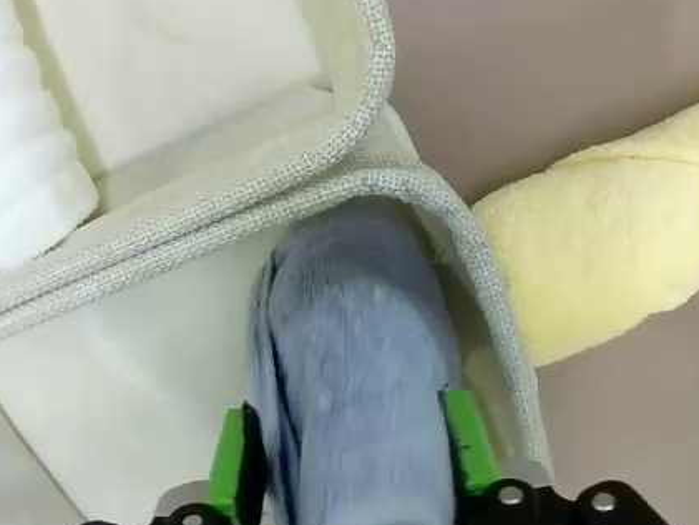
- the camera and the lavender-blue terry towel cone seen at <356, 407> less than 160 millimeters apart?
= yes
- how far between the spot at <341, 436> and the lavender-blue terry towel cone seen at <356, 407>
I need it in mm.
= 8
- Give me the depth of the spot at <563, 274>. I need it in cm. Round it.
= 23
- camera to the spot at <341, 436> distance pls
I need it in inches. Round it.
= 5
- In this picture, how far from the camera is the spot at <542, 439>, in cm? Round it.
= 18
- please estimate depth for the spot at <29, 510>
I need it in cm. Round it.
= 30
